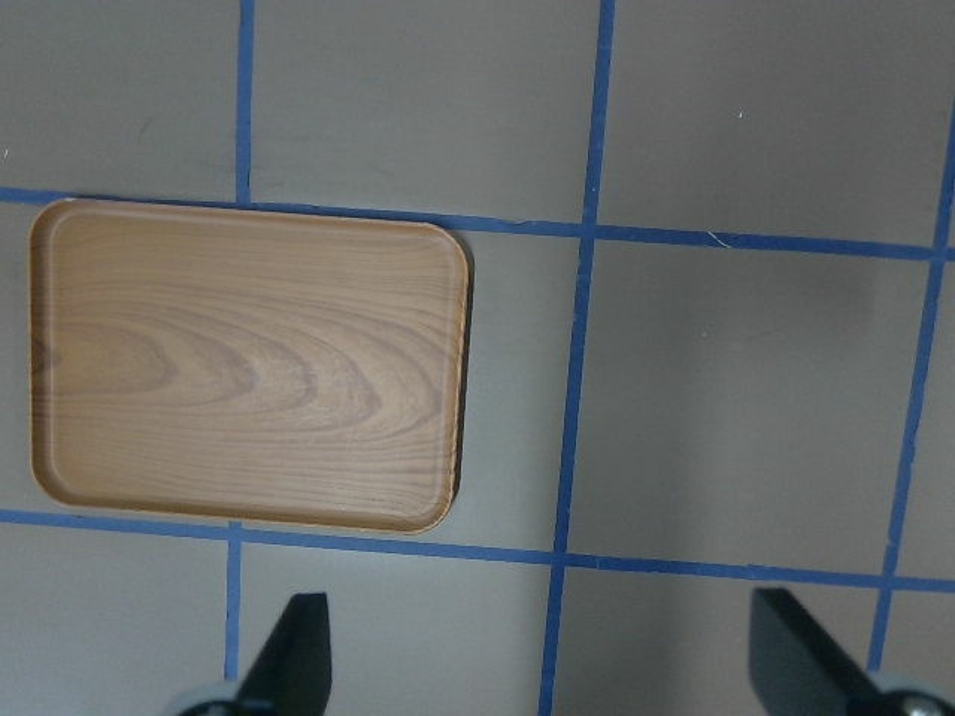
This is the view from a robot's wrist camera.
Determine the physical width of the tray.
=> 0.313 m
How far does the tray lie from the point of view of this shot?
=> 0.503 m
